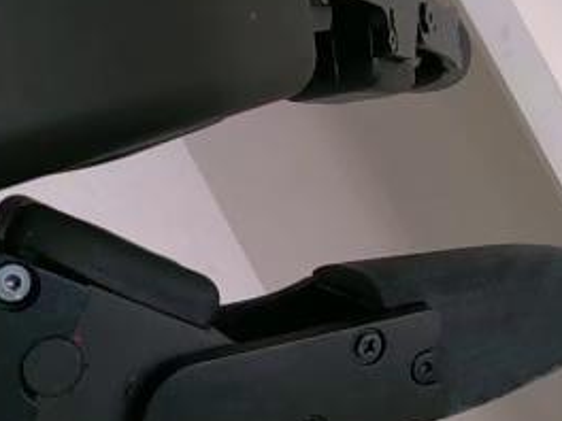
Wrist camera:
<question>Give me the range from the camera to the point at (539, 56).</question>
<answer>Approximately 507 millimetres</answer>
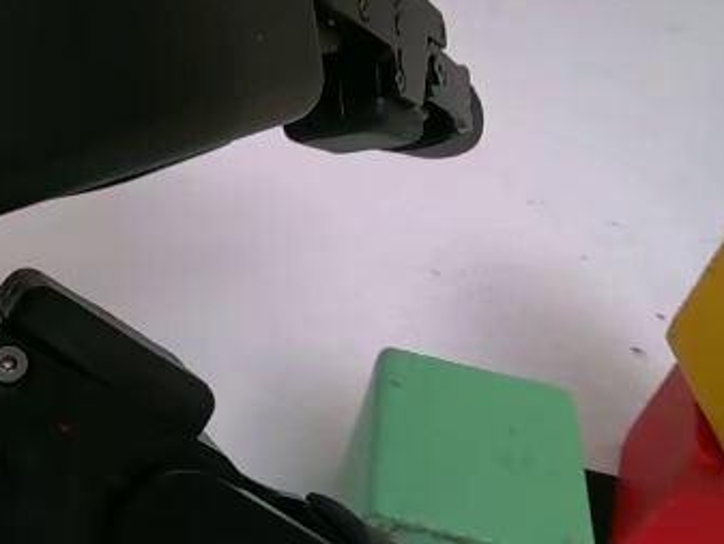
<question>Give me the range from the camera to the point at (568, 237).</question>
<answer>Approximately 348 millimetres</answer>
